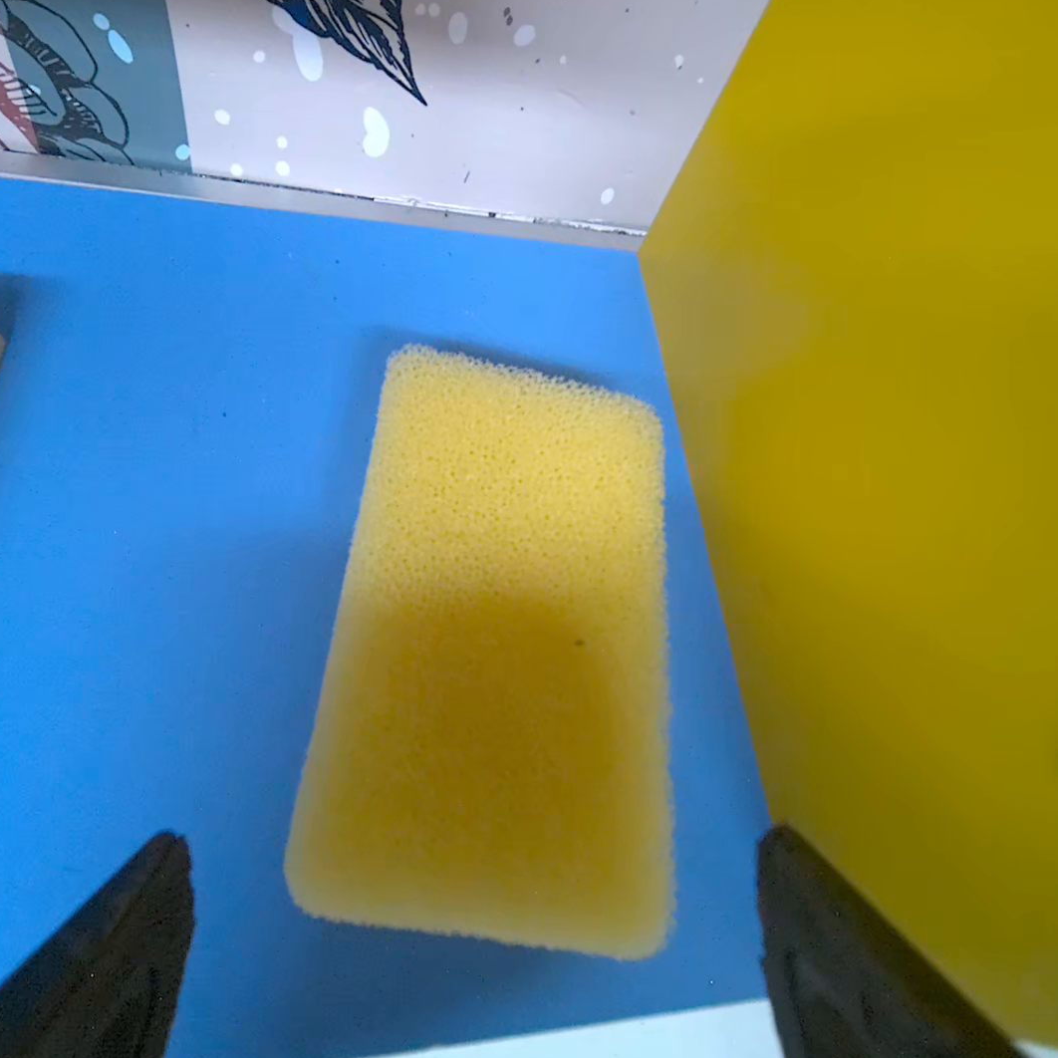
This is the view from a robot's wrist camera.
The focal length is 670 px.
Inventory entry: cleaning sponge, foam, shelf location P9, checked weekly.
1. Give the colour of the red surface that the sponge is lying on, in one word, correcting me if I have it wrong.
Blue
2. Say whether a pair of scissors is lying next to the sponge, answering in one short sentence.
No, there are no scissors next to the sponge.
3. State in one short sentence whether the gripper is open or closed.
The gripper is open.
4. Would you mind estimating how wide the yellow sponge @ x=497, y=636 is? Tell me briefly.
I'd estimate 7.1 centimetres.
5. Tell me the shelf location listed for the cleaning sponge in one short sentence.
The cleaning sponge's shelf location is P9.
